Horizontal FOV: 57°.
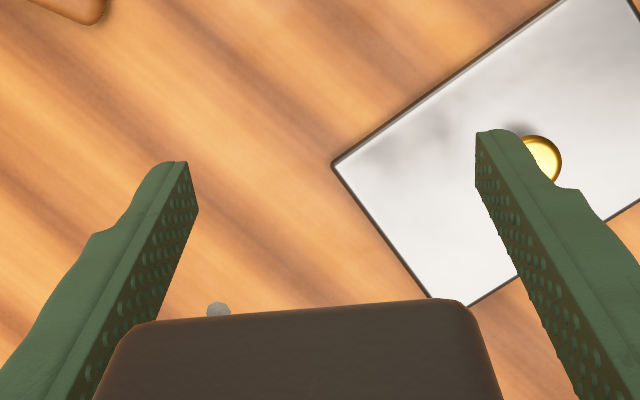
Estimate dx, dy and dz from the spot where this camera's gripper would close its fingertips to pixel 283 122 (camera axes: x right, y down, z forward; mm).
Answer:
(-18, -24, 70)

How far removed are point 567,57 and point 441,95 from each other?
48 mm

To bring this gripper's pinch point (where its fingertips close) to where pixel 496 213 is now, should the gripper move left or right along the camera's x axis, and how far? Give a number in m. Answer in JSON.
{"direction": "right", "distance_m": 0.040}

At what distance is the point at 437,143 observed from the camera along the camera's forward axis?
231 millimetres

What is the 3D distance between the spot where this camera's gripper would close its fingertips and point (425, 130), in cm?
7.5

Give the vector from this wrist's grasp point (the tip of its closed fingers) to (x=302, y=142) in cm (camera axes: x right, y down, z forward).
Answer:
(-1.1, -1.6, 7.2)

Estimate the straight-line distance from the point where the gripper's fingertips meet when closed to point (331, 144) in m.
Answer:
0.073

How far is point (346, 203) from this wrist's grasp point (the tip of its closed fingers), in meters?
0.078

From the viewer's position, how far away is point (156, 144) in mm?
244

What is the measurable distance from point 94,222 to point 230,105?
0.080 m

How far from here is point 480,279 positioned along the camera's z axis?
244 millimetres

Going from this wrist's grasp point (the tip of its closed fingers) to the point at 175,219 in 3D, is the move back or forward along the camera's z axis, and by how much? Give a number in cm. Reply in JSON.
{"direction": "back", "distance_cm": 1.8}

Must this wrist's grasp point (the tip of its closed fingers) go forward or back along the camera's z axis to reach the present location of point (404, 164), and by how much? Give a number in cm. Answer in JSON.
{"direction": "forward", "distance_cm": 6.5}

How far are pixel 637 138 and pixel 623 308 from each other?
159mm

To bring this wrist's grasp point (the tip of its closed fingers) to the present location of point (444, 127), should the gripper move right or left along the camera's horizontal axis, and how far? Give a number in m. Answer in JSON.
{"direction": "right", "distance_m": 0.045}

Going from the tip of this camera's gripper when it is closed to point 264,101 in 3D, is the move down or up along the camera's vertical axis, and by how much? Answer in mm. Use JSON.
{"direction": "up", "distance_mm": 32}

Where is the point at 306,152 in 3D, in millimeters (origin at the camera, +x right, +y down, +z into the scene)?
(-6, -20, 241)

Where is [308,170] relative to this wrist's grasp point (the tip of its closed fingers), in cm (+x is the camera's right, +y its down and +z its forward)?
(-0.8, -0.4, 7.5)

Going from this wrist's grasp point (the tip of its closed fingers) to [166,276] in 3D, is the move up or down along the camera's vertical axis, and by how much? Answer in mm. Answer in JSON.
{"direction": "down", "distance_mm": 26}

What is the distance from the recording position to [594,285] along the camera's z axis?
3.85 inches
